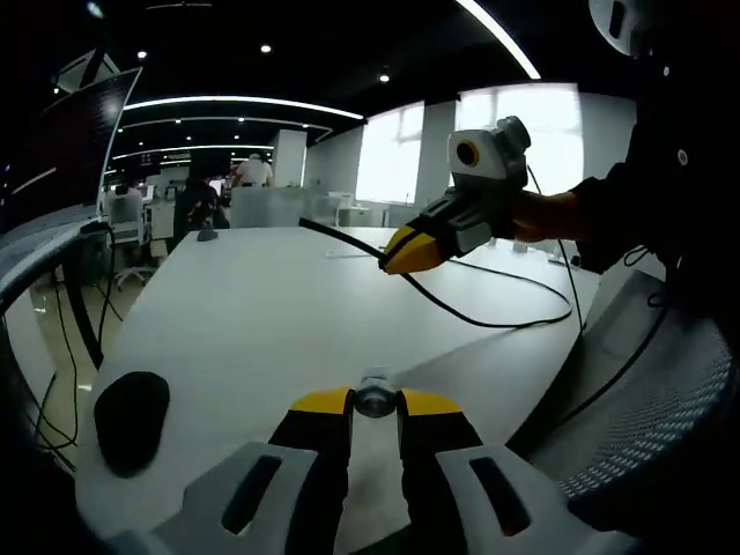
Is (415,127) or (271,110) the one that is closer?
(415,127)

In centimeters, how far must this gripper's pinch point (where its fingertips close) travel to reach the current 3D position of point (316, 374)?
12.9

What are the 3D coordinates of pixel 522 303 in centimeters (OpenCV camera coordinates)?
(33.2, 5.3, 47.6)

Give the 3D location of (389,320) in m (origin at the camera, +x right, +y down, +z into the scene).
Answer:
(0.022, 0.060, 0.353)

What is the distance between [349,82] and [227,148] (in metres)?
4.27

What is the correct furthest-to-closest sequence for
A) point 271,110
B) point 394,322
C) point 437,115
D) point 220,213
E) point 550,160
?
1. point 271,110
2. point 437,115
3. point 220,213
4. point 550,160
5. point 394,322

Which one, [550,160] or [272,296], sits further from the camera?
[550,160]

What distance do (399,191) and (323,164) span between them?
334.4 cm

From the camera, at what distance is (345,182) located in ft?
17.26

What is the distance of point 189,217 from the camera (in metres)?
2.22

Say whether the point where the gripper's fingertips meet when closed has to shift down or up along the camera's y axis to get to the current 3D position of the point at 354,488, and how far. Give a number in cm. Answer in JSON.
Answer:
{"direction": "down", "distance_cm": 7.6}

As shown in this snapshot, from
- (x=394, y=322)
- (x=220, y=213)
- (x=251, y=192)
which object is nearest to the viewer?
(x=394, y=322)

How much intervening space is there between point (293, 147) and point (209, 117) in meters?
2.39

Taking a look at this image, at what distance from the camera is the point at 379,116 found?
4093mm

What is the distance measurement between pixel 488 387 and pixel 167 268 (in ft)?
2.16

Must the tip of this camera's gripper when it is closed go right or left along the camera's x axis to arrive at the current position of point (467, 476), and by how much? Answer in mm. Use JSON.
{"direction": "right", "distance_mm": 20}

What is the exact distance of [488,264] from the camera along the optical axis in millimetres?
842

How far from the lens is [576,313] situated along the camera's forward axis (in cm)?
44.0

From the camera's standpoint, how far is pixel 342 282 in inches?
19.06

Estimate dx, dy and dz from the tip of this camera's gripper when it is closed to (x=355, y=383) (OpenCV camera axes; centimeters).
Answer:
(-2.1, 4.0, 10.3)

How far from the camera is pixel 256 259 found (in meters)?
0.57

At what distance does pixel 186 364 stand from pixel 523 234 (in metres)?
0.39

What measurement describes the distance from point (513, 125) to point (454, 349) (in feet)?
0.87

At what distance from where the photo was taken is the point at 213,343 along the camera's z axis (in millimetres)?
232

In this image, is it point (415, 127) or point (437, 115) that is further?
point (415, 127)

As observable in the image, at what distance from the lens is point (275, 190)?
113.2 centimetres

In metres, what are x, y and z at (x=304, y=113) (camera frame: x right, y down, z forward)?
(-1.616, -3.863, 4.580)
